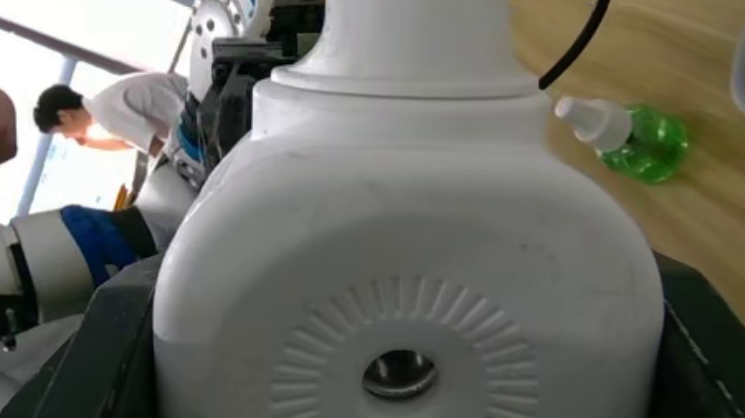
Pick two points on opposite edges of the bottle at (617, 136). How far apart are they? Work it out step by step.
Actual size ≈ 3.8 cm
Opposite edges: (605, 165), (631, 106)
Size in pixels = sqrt((631 - 605)^2 + (165 - 106)^2) = 64 px
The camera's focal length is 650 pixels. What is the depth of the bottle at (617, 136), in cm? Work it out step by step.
Depth = focal length * actual size / size in pixels = 650 * 3.8 / 64 = 38.6 cm
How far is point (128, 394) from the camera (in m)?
0.065
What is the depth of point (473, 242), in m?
0.065
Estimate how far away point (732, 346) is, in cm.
6.5
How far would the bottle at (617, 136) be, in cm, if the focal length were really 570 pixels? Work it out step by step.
Depth = focal length * actual size / size in pixels = 570 * 3.8 / 64 = 33.8 cm
